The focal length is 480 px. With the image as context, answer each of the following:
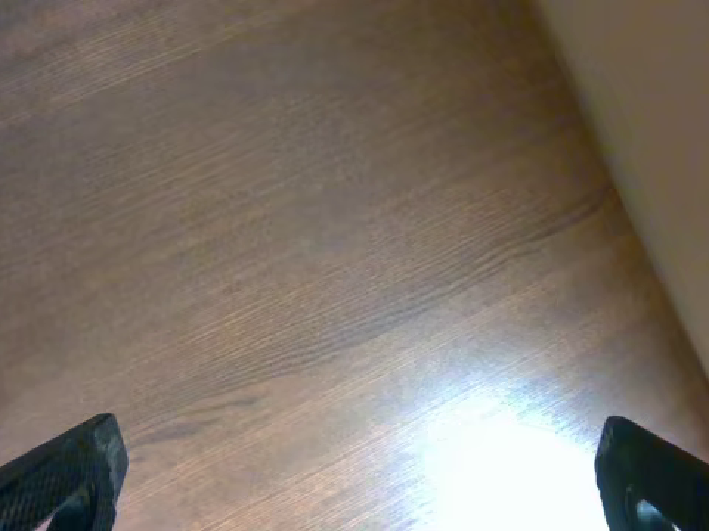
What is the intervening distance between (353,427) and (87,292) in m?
0.236

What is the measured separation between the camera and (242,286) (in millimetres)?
388

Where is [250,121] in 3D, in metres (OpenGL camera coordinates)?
(-0.085, 0.118, -0.394)

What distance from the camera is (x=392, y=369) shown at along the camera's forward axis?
1.325 feet

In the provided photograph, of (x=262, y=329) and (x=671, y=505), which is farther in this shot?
(x=262, y=329)

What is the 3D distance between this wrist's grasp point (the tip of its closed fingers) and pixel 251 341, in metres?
0.306

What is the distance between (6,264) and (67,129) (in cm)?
11.3

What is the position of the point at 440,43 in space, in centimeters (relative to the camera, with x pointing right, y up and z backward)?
(7.7, 19.7, -42.1)

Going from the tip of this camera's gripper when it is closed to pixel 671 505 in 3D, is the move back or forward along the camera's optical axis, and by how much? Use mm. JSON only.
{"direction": "back", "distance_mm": 22}

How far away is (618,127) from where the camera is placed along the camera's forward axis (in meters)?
0.412

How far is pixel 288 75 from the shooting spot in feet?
1.312

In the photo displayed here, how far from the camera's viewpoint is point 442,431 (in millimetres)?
409

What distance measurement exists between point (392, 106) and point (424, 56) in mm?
55

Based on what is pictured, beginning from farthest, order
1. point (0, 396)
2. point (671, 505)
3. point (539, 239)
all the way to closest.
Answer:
point (539, 239), point (0, 396), point (671, 505)

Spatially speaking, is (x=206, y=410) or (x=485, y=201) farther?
(x=485, y=201)

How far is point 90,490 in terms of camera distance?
0.276 feet

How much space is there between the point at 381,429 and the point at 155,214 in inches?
10.01

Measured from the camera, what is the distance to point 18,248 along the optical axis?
365 millimetres

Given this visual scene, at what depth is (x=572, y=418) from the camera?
428 millimetres

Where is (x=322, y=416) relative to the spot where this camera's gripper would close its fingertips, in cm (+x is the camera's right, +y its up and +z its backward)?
(-2.7, -9.0, -29.9)

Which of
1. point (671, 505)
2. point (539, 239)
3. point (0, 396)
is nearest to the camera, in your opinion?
point (671, 505)

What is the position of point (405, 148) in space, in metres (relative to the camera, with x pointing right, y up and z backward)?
(0.044, 0.101, -0.412)

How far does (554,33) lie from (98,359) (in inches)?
18.84

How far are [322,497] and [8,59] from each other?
42.5 centimetres

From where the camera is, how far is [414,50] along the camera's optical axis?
16.40 inches

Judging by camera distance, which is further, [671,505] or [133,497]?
[133,497]

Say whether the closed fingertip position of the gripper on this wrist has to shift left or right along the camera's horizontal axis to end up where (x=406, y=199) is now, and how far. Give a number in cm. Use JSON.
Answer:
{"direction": "right", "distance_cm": 4.4}
